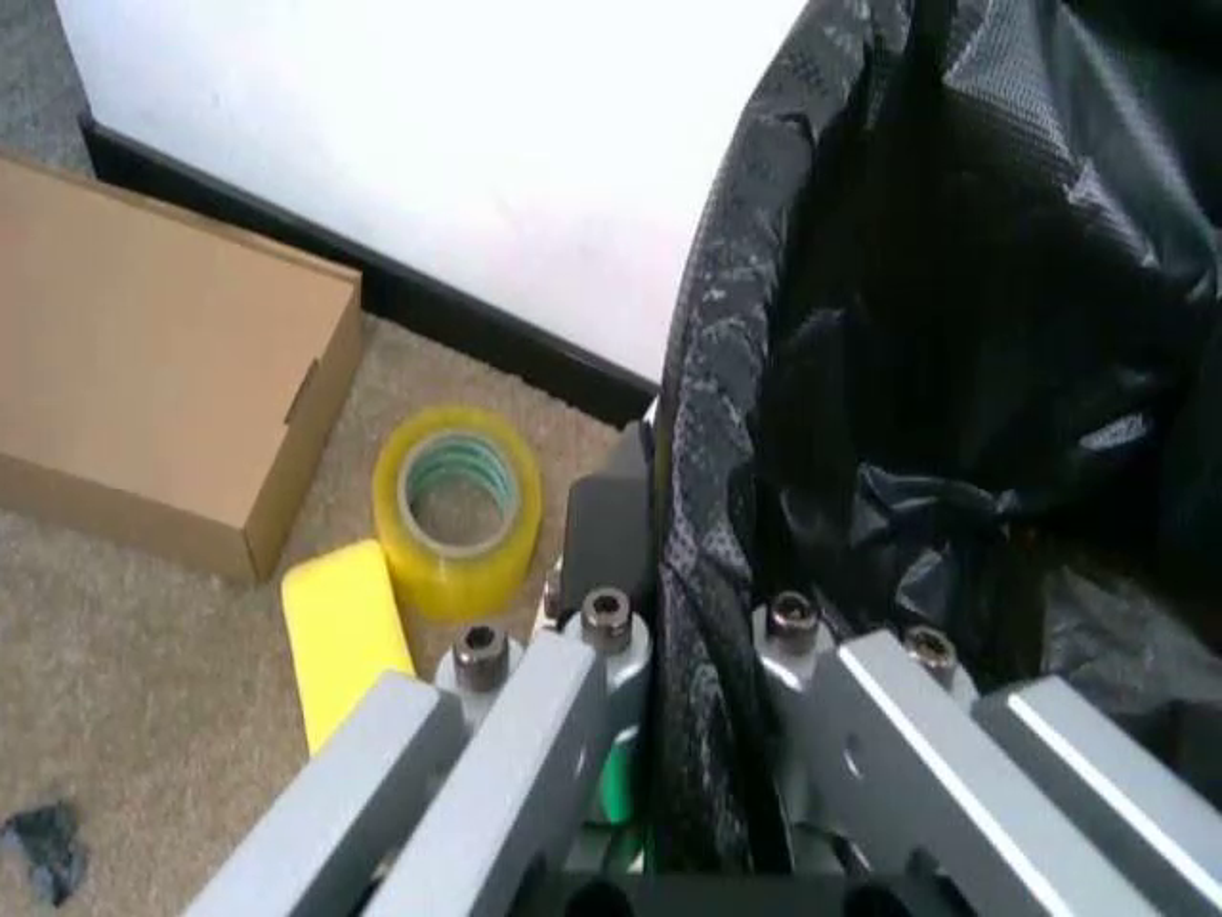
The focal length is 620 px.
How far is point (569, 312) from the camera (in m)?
0.512
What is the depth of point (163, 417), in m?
0.397
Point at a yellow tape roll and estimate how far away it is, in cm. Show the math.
Position in the image: (447, 581)
Edge pixels: (375, 514), (541, 514)
Size in pixels = 541 - 375 = 166 px
Physical size: about 11.8 cm
Depth = focal length * physical size / size in pixels = 620 * 11.8 / 166 = 44.1 cm
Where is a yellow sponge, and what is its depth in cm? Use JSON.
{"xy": [340, 616], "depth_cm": 39.8}
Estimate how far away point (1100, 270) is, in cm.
14.6
